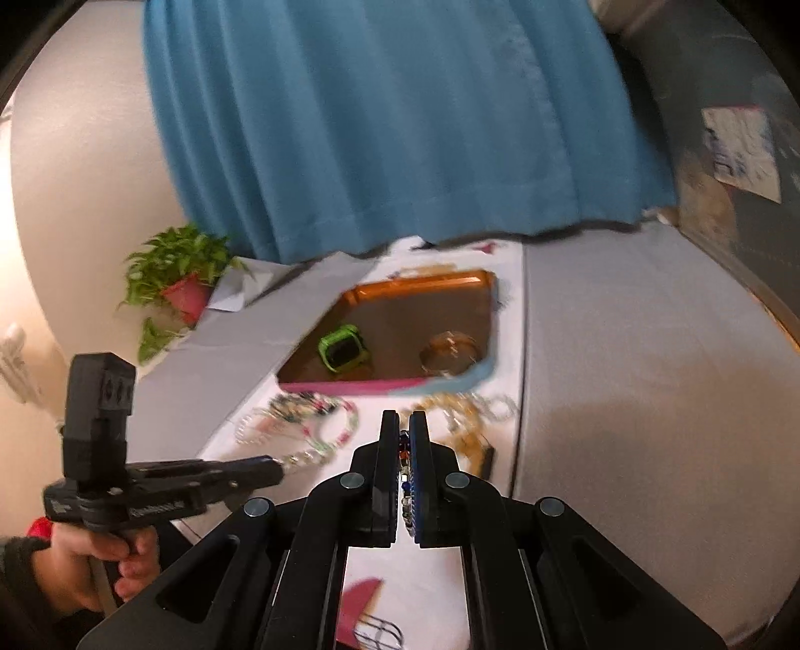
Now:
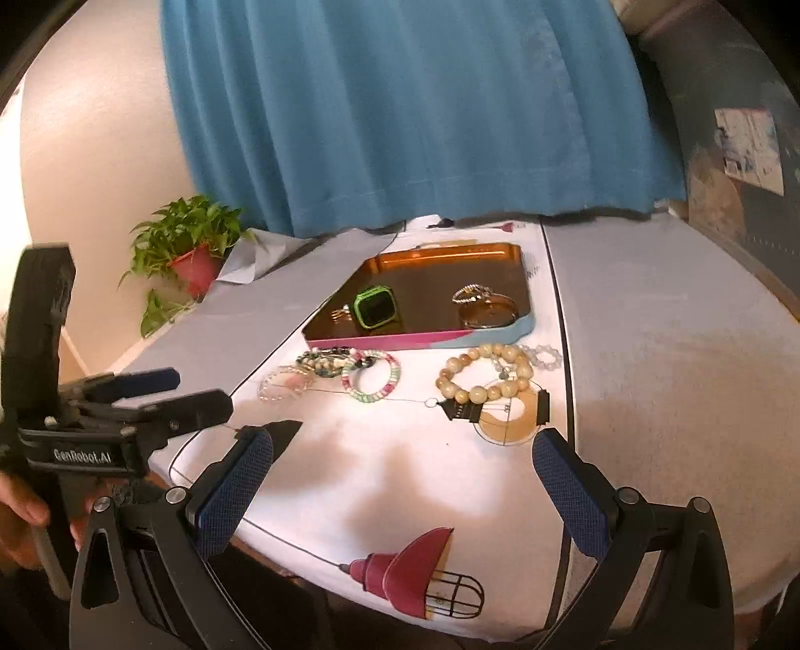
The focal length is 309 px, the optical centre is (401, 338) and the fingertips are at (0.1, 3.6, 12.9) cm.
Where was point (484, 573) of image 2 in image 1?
[406, 622]
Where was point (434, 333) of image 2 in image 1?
[392, 380]
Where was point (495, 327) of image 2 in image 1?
[451, 374]
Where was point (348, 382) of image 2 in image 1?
[307, 431]
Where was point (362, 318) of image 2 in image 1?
[328, 361]
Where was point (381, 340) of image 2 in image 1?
[344, 385]
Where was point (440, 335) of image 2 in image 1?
[397, 383]
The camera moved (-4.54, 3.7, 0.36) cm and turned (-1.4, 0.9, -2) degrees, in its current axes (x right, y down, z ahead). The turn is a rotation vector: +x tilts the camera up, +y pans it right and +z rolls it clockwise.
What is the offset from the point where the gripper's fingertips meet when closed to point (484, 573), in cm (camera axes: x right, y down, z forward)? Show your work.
Same point in image 1: (406, 622)
Lens distortion: too large to triangulate
Depth ~ 11.4 cm
Right of the camera ~ 4.1 cm
Down from the camera ~ 11.4 cm
Offset = (right, down, depth) - fingertips = (4.1, 11.4, 11.4) - (0.1, 3.6, 12.9) = (4.0, 7.8, -1.5) cm
Would the fingertips close on that exact spot? no
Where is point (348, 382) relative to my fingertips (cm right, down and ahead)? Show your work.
Same point in image 1: (307, 431)
Lens distortion: too large to triangulate
Depth ~ 25.4 cm
Right of the camera = (x - centre x) * depth / focal length = (348 - 401) * 25.4 / 309 = -4.4 cm
Down from the camera = (y - centre y) * depth / focal length = (382 - 338) * 25.4 / 309 = 3.6 cm
Offset = (right, down, depth) - fingertips = (-4.4, 3.6, 25.4) - (0.1, 3.6, 12.9) = (-4.5, 0.0, 12.5) cm
Would the fingertips close on that exact spot? no
